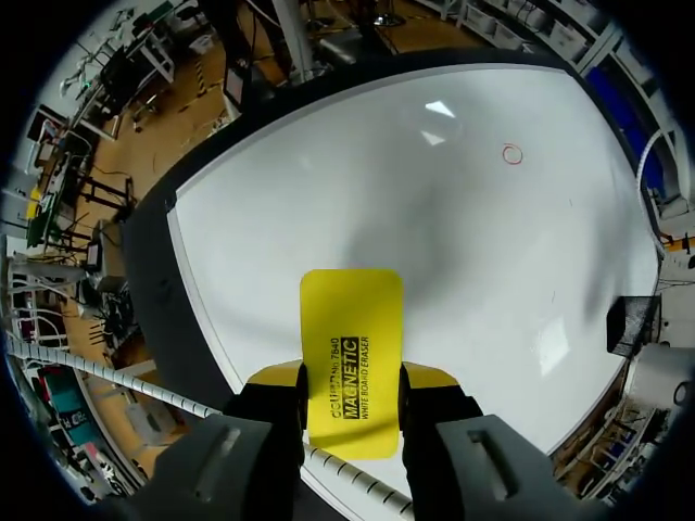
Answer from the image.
Input: Depth reading at the flat yellow magnetic eraser at (350,315)? Answer in a sentence.
Output: The z-distance from the camera to the flat yellow magnetic eraser at (350,315) is 95 mm.
Input: depth of pixel (475,293)
Answer in a sentence.
Output: The camera sees pixel (475,293) at a depth of 184 mm.
Input: What's the range from the camera to pixel (301,453)? Answer in a sentence.
Output: The distance between the camera and pixel (301,453) comes out to 57 mm.
Input: distance camera pixel (475,278)
Answer in a sentence.
Output: From the viewpoint of this photo, pixel (475,278) is 185 mm away.
Input: Find the depth of pixel (311,153). Answer in a sentence.
Output: Pixel (311,153) lies at roughly 203 mm from the camera.
Input: Depth estimate for pixel (308,389), please. Answer in a sentence.
Output: Relative to the camera, pixel (308,389) sits at a depth of 90 mm.
